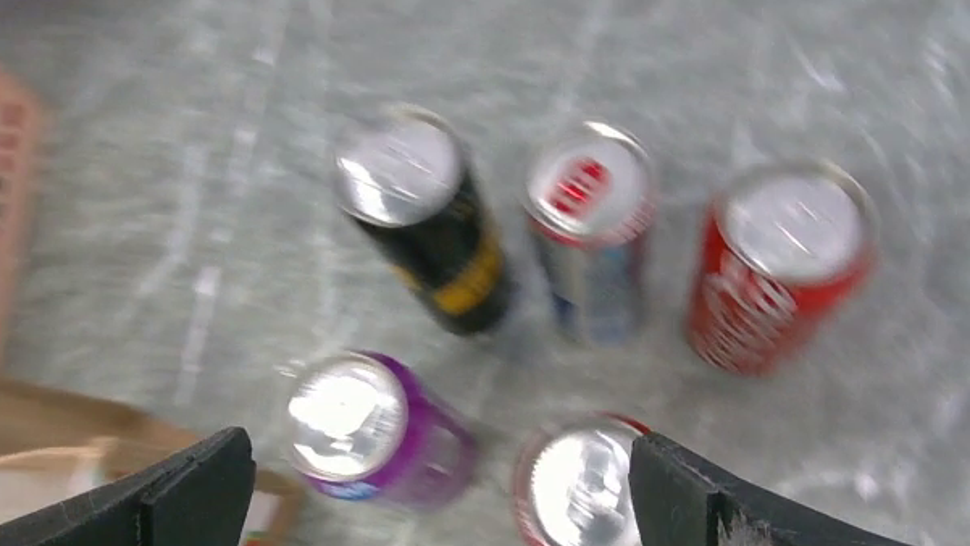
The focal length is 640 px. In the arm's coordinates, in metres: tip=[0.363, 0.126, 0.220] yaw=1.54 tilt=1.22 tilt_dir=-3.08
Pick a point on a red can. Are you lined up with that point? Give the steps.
Red can: pixel (777, 267)
Going straight down, the gripper lands at: (518, 488)
Gap right in the image: about 0.101 m
Gap up in the image: about 0.081 m
Image right, in the arm's axes = (cos(yaw), sin(yaw)) = (cos(1.54), sin(1.54)) = (0.031, 1.000)
Image up, in the arm's axes = (-sin(yaw), cos(yaw)) = (-1.000, 0.031)
Move = gap right * image right + gap up * image up = 0.101 * (0.031, 1.000) + 0.081 * (-1.000, 0.031) = (-0.078, 0.104) m
New position = tip + move = (0.363, 0.126) + (-0.078, 0.104) = (0.285, 0.230) m
Length of the move = sqrt((-0.078)^2 + 0.104^2) = 0.130 m
Lined up (within 0.02 m)? 0.130 >= 0.02, so no
